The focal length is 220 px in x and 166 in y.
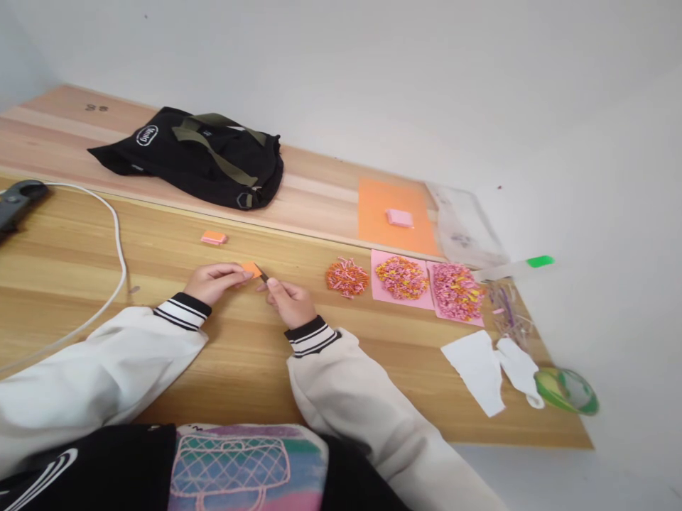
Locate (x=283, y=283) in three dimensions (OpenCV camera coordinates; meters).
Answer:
(-0.082, 0.053, 0.309)

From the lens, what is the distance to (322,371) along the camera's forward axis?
26.6 cm

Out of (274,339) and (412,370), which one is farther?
(412,370)

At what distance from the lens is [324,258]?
0.44m

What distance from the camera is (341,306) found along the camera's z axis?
0.39 m

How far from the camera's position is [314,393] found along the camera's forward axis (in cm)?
27.4

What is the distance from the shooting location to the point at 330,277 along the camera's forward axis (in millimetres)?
410

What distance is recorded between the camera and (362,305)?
412mm

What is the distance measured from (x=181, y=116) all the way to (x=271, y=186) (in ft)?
0.86

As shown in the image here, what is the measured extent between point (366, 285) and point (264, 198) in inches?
12.08

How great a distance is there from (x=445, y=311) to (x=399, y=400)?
0.801ft

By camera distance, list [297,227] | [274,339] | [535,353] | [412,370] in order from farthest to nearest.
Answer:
[535,353] → [297,227] → [412,370] → [274,339]

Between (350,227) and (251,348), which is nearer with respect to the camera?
(251,348)

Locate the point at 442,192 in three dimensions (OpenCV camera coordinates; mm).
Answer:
(294, -251, 745)

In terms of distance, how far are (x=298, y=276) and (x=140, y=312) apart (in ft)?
0.77

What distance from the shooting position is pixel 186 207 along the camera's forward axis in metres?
0.37

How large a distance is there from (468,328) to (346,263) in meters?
0.29

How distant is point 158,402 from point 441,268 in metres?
0.55

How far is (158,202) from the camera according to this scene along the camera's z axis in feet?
1.14

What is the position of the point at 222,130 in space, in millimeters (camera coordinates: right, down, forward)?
(-265, -373, 464)

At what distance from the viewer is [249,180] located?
17.48 inches

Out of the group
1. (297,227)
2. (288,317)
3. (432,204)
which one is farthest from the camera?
(432,204)

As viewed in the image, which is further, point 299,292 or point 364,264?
point 364,264
